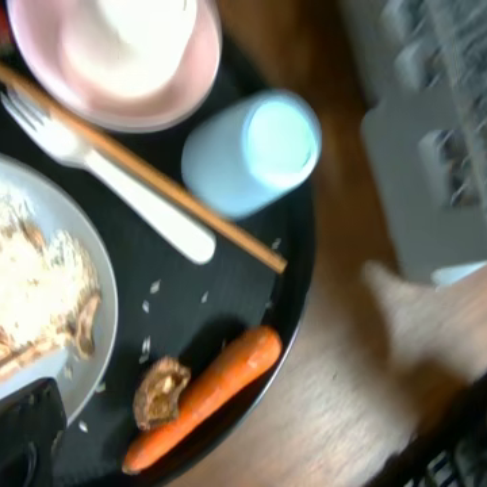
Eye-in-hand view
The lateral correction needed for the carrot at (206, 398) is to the left.
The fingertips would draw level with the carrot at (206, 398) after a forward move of 15 cm.
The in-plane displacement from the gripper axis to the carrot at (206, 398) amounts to 5 cm left and 15 cm down.
